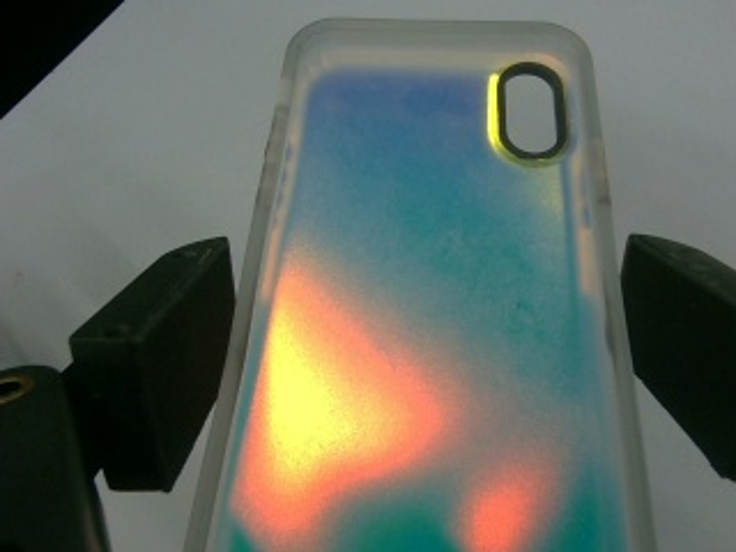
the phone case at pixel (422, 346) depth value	0.085 meters
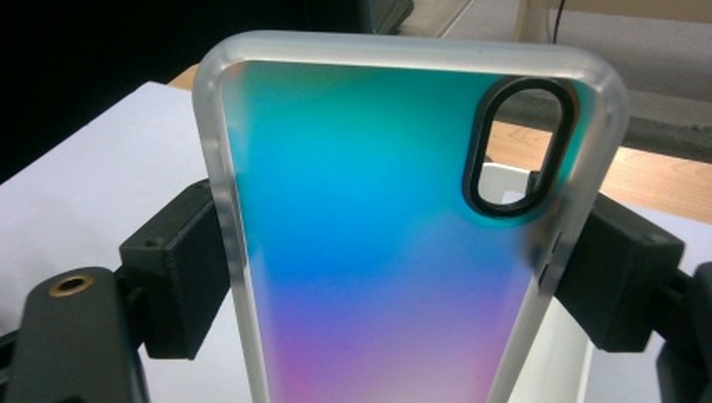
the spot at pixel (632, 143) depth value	1.294 meters
